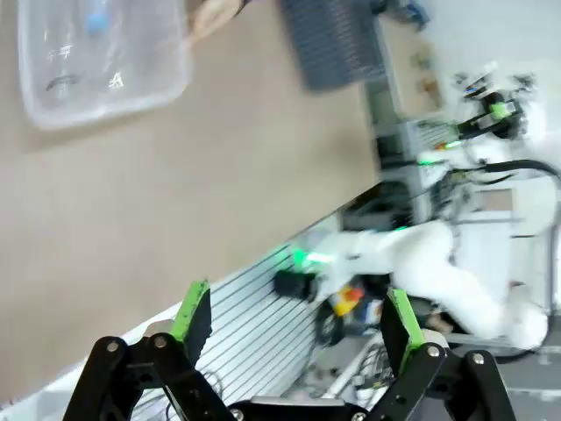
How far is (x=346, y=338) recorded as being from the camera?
1.052 meters

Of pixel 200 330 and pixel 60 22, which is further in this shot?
pixel 60 22

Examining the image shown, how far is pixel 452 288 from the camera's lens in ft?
2.186

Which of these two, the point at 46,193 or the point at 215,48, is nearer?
the point at 46,193

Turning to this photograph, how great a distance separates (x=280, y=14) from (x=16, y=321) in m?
0.784

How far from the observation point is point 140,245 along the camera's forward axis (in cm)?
43.9

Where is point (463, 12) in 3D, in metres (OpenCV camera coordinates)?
(1.785, -1.976, 2.281)

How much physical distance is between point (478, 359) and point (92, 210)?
44.7 centimetres

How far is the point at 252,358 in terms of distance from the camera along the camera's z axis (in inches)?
30.56

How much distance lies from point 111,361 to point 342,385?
0.986m

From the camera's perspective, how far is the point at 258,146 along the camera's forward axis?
0.606 metres

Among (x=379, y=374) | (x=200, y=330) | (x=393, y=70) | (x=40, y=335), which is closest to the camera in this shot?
(x=200, y=330)

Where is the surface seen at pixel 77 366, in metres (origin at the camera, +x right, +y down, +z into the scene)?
(-0.289, 0.215, 0.351)

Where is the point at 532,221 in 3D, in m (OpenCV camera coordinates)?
(1.626, 0.040, 1.594)

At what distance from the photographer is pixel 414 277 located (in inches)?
27.00

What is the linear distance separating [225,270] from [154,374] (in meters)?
0.466

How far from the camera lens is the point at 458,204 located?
1.826m

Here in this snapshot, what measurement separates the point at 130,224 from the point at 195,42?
13.11 inches

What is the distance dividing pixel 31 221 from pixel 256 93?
462 mm

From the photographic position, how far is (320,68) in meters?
0.654

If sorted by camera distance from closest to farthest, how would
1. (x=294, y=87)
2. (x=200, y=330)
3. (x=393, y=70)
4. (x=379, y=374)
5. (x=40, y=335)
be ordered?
1. (x=200, y=330)
2. (x=40, y=335)
3. (x=294, y=87)
4. (x=379, y=374)
5. (x=393, y=70)

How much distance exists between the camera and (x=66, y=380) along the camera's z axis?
414 millimetres

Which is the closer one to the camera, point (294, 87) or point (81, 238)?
point (81, 238)
